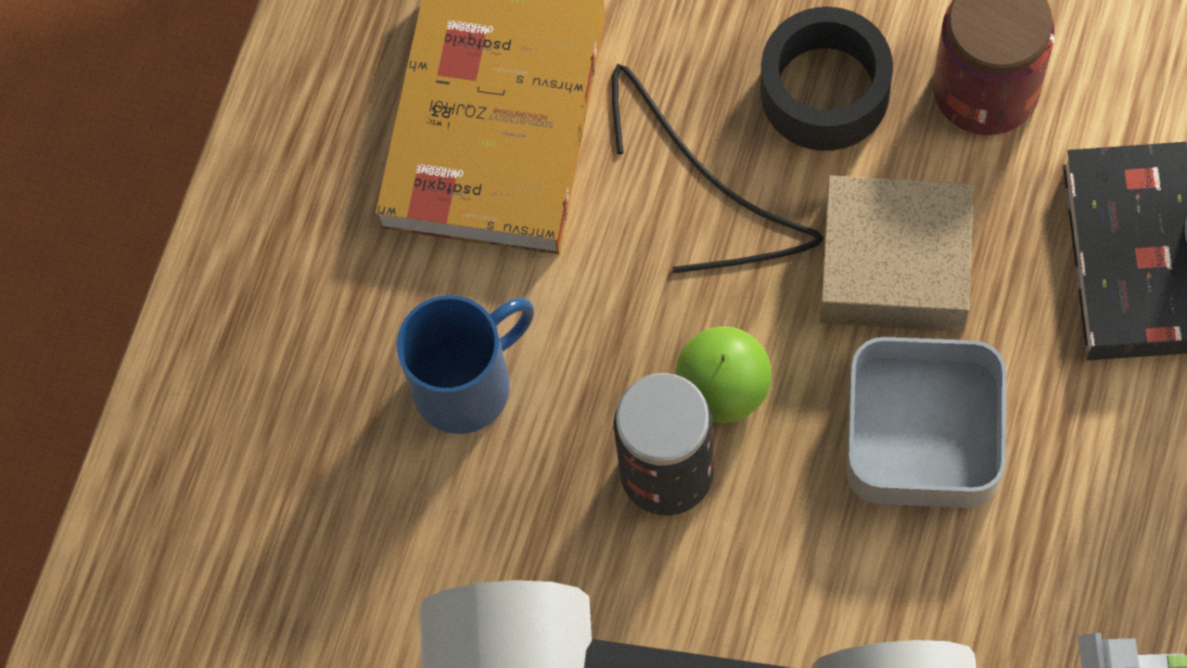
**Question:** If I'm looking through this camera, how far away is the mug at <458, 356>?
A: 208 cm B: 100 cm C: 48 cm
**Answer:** A

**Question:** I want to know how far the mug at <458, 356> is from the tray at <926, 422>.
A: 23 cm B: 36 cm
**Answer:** B

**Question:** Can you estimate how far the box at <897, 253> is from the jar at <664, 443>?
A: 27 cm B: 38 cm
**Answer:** A

